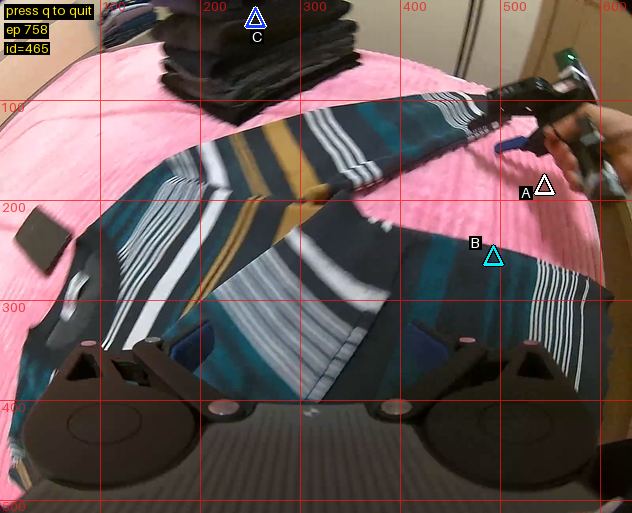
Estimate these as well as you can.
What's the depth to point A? Roughly 32.7 cm.
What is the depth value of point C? Roughly 31.6 cm.
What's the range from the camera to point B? Roughly 26.0 cm.
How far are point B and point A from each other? Roughly 20.5 cm.
